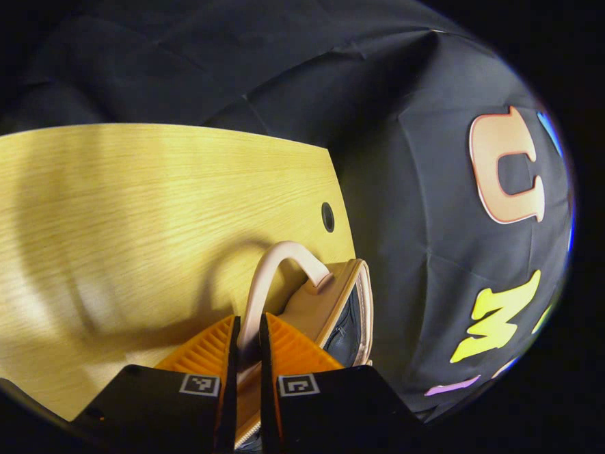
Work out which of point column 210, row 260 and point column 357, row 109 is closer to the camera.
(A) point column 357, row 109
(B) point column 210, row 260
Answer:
B
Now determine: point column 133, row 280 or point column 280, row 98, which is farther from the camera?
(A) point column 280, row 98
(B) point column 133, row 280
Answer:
A
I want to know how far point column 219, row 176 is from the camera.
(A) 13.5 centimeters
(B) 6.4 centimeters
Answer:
A
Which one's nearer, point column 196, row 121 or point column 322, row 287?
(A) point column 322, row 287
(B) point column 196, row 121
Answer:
A
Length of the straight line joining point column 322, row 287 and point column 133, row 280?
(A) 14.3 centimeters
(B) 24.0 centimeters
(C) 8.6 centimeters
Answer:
A
